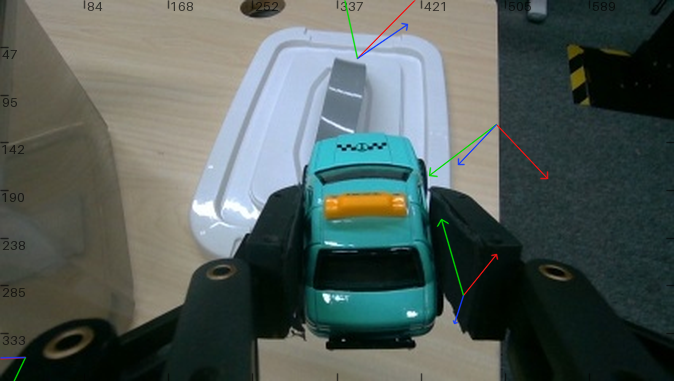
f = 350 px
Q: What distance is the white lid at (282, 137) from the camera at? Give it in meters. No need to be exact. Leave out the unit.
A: 0.26
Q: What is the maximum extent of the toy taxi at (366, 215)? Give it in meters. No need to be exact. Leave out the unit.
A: 0.06
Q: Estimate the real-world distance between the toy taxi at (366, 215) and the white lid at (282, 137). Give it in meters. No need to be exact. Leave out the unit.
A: 0.18
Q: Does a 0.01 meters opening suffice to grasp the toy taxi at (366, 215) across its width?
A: no
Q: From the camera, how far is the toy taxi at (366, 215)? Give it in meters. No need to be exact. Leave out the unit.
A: 0.09
